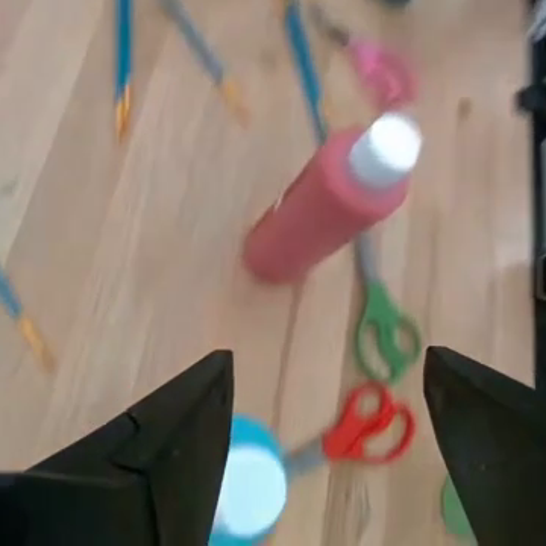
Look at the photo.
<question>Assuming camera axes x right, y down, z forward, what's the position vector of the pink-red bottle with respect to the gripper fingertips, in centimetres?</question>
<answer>(2.3, -6.1, 12.7)</answer>
